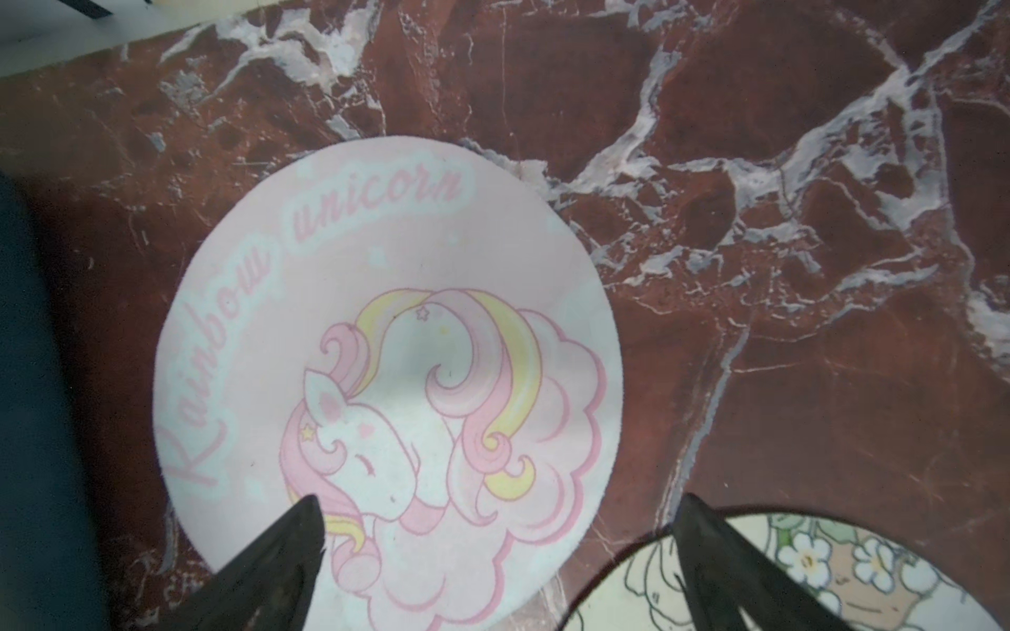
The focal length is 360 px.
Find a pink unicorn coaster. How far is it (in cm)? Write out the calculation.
Pixel: (387, 364)
Edges: (154, 384), (621, 384)
Span in the image = 621 - 154 = 467 px
Physical span ≈ 18.2 cm
Depth = focal length × physical span / span in the image = 360 × 18.2 / 467 = 14.0 cm
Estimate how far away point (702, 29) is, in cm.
14.0
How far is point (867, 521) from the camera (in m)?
0.127
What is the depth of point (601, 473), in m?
0.131
